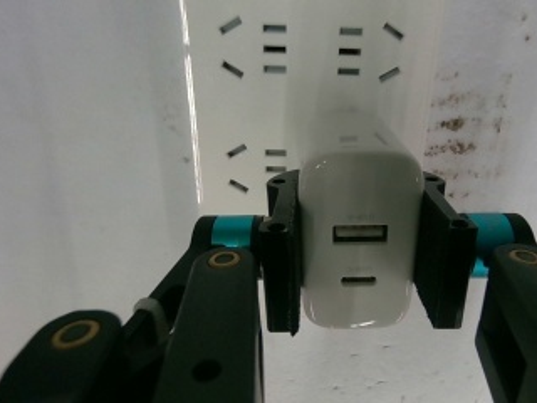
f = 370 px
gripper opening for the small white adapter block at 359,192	31 millimetres
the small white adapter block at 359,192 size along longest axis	71 millimetres
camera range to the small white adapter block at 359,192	94 millimetres
